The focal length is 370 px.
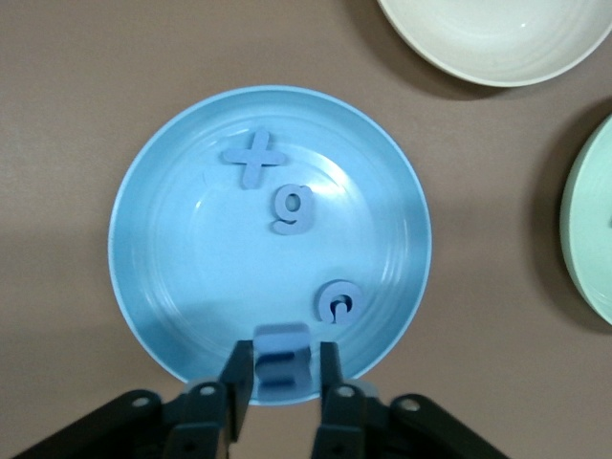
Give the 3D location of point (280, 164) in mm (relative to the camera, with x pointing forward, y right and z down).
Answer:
(242, -18, -45)

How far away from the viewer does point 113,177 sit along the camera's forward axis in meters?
0.23

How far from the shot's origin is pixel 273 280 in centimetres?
25.0

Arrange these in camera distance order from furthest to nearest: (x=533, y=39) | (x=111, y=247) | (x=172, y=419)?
(x=533, y=39)
(x=111, y=247)
(x=172, y=419)

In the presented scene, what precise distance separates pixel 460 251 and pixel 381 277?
0.223 feet

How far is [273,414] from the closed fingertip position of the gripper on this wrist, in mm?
123

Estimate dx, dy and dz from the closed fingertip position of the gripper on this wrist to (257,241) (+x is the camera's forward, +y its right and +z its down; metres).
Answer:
(0.081, -0.024, -0.057)

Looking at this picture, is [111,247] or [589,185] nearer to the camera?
[111,247]

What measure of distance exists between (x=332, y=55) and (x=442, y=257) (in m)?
0.16

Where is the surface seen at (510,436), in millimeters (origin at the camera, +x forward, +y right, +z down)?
(303, 166, 167)

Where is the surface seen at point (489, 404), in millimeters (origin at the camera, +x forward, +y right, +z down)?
(296, 145, 137)

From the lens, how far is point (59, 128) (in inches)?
8.73

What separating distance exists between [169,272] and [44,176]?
0.09m

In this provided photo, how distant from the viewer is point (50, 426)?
0.24 meters

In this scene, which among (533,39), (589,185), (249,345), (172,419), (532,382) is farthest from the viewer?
(532,382)

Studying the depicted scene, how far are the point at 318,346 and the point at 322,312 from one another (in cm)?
2.6

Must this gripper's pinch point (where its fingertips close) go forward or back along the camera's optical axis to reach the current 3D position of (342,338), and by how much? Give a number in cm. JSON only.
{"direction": "forward", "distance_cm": 9.3}

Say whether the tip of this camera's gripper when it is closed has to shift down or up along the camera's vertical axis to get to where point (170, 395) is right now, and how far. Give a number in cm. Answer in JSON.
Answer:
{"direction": "down", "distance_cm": 4.8}

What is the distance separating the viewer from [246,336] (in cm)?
25.0

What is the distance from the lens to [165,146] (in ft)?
0.70

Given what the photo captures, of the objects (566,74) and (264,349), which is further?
(566,74)

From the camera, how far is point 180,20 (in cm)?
22.7

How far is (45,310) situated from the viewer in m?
0.23

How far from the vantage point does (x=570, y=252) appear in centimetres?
26.5

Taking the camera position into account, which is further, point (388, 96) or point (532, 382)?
point (532, 382)

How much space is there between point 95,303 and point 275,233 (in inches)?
4.90

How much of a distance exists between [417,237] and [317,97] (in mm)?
110
